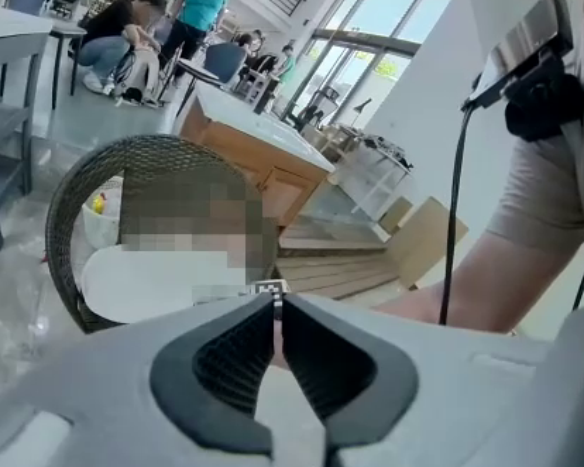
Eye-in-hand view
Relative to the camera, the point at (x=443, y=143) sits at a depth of 2.23 m.
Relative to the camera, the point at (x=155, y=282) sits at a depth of 0.49 m.
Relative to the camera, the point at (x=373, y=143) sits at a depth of 2.13 m.
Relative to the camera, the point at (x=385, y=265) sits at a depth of 2.35 m.
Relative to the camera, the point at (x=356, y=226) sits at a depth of 2.42 m.
